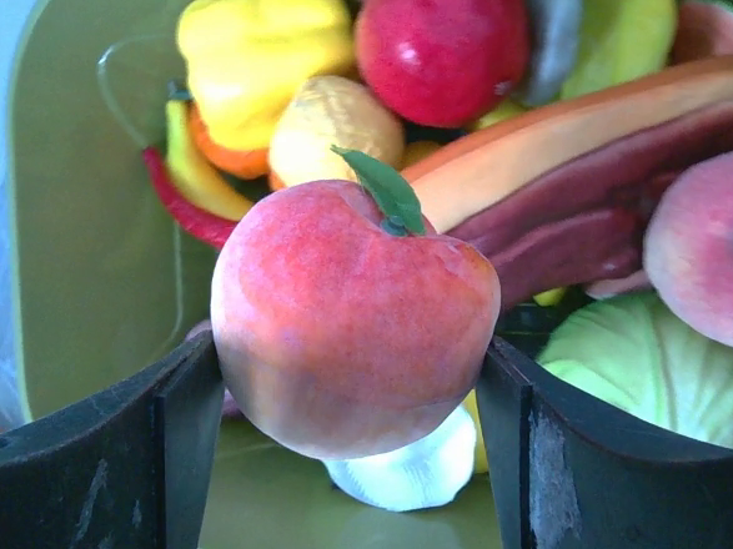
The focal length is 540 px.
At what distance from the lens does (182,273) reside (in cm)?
38.1

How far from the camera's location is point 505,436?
0.109 m

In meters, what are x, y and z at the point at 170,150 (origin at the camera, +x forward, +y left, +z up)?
(0.352, 0.127, 0.080)

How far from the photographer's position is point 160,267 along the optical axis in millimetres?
366

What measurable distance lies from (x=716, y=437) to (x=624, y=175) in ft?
0.348

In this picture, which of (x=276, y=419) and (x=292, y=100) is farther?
(x=292, y=100)

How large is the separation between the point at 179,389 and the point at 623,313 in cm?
19.3

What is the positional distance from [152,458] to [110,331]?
26.6cm

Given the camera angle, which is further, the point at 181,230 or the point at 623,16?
the point at 181,230

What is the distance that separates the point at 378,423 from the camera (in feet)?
0.392

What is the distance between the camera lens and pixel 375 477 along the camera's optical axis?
0.253 metres

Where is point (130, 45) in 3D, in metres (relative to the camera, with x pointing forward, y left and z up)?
(0.306, 0.133, 0.129)

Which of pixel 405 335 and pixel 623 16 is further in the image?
pixel 623 16

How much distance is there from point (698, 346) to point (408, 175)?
0.133 meters

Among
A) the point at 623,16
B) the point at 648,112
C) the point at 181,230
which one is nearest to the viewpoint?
the point at 648,112

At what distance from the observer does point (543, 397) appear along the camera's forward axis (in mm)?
92

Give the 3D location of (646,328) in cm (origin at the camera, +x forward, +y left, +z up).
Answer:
(21.9, -11.4, -2.2)

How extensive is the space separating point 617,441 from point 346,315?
0.057 metres

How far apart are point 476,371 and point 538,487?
0.040 metres

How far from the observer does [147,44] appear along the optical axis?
310 mm

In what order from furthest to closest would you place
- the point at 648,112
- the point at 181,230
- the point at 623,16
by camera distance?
the point at 181,230 > the point at 623,16 > the point at 648,112

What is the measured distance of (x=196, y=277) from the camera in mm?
390

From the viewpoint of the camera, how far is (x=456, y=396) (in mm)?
124
